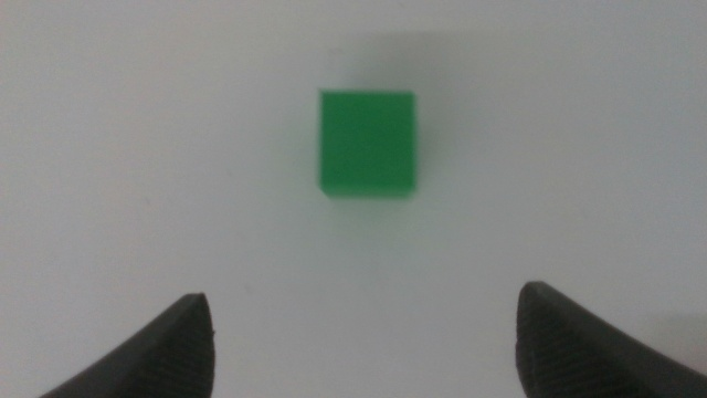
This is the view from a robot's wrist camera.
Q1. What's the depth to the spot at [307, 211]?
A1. around 30.5 centimeters

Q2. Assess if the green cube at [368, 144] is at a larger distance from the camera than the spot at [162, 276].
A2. no

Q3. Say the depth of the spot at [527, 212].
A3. around 29.7 centimeters

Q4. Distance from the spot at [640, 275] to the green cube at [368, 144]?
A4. around 17.7 centimeters

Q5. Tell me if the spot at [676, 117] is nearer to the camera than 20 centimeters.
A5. no

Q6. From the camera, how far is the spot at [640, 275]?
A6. around 29.0 centimeters

